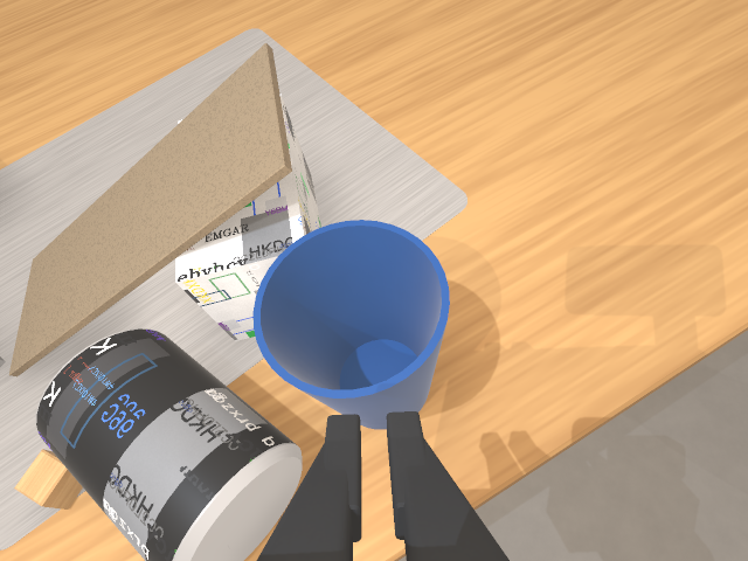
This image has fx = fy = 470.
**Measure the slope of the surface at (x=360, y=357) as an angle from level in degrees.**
0

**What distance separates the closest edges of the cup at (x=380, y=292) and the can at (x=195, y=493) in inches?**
0.9

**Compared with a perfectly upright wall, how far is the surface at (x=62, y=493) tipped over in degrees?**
0

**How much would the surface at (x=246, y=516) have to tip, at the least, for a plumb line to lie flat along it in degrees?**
0

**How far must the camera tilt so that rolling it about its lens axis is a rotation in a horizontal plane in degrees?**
31

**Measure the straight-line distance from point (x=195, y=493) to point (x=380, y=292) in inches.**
4.7

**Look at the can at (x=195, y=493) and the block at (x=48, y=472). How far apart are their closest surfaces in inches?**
0.4

